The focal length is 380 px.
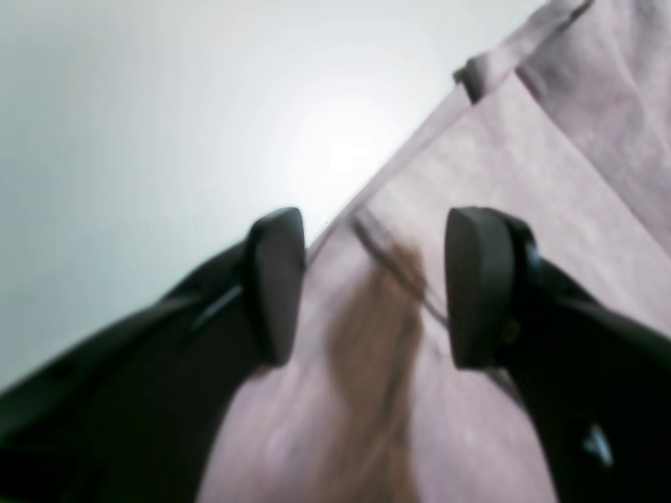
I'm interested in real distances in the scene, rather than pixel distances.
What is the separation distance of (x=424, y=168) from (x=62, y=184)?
0.401ft

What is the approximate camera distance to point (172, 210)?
5.04 inches

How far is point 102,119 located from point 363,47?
0.319 feet

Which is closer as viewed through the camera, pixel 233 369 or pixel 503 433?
pixel 233 369

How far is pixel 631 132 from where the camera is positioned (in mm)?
188

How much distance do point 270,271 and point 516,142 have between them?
0.137 metres

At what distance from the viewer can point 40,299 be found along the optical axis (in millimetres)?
116

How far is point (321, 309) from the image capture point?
5.35 inches

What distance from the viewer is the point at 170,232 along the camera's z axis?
0.416ft

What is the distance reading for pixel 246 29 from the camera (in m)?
0.143

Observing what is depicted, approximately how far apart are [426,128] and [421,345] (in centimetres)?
8.9

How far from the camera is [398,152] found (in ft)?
0.500

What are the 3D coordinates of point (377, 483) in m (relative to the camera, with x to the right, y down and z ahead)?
(0.015, 0.081, 0.131)

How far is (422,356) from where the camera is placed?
0.467ft

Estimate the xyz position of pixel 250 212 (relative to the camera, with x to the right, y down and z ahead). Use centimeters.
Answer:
(-2.8, -1.3, 13.4)

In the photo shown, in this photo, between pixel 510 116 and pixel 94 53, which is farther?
pixel 510 116

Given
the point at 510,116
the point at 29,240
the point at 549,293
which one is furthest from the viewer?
the point at 510,116

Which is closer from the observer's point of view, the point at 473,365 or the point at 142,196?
the point at 473,365

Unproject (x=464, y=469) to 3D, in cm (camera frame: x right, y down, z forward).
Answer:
(5.0, 8.4, 14.0)

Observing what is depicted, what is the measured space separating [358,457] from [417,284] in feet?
0.214

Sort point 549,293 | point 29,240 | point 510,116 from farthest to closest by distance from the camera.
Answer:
point 510,116
point 29,240
point 549,293

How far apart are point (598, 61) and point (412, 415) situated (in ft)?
0.684

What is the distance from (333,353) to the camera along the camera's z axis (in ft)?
0.440
